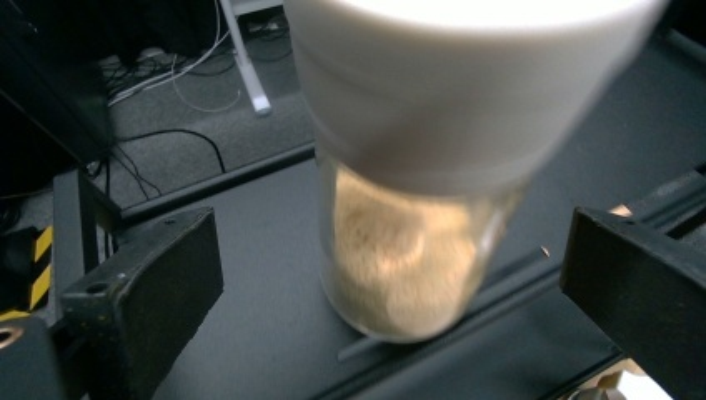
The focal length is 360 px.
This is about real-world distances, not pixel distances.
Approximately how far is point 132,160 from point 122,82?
54.9cm

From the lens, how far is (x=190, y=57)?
1877 millimetres

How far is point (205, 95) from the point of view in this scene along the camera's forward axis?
1718 mm

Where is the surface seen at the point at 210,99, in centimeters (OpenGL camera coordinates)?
(-67.5, 47.9, -170.7)

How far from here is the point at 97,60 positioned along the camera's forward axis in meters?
1.821

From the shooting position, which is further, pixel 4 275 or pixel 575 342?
pixel 4 275

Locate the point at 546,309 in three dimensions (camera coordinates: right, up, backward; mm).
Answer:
(232, -130, -430)

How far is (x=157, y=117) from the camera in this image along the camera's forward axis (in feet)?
5.412

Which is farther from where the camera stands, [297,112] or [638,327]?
[297,112]

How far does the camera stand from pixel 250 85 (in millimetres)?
1659

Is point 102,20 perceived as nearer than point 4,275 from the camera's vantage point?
No

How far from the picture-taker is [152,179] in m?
1.454

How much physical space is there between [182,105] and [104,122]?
327 mm

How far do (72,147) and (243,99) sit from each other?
2.345 ft

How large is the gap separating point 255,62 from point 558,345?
1.837m

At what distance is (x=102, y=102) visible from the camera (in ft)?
5.412

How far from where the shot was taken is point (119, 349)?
0.200 feet

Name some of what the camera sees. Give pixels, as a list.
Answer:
- jar [408,242]
